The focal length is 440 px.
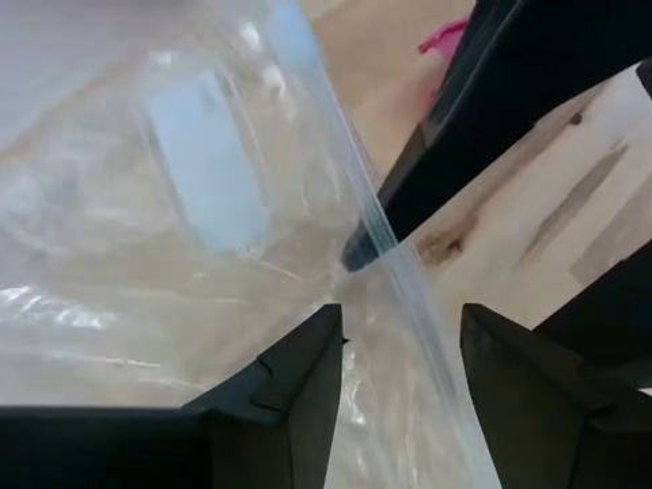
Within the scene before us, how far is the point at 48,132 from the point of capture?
0.20 m

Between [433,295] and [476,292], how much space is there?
21mm

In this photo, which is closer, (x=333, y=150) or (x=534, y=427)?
(x=534, y=427)

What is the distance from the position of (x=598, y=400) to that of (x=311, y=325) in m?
0.05

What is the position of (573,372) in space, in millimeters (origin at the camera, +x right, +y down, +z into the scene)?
(39, 20, 66)

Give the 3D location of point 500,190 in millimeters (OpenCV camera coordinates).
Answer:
(90, -28, 221)

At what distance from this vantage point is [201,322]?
191mm

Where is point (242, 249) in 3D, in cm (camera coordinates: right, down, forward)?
(-3.7, 0.2, 20.0)

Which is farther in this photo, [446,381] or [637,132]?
[637,132]

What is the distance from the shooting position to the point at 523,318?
0.679 ft

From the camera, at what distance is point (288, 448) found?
0.06 metres

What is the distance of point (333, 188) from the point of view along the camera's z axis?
0.21m

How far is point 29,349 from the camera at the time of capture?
181 mm

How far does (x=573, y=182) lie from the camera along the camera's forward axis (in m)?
0.23

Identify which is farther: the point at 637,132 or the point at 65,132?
the point at 637,132

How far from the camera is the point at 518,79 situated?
0.252ft

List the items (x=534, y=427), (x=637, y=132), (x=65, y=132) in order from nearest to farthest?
(x=534, y=427) < (x=65, y=132) < (x=637, y=132)

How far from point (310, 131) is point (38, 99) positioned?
0.403 ft

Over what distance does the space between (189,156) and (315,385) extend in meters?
0.16

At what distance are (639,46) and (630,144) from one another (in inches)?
8.18

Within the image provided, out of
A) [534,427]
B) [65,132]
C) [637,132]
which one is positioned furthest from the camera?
[637,132]

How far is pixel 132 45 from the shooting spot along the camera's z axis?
0.21m

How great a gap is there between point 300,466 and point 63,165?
0.609ft
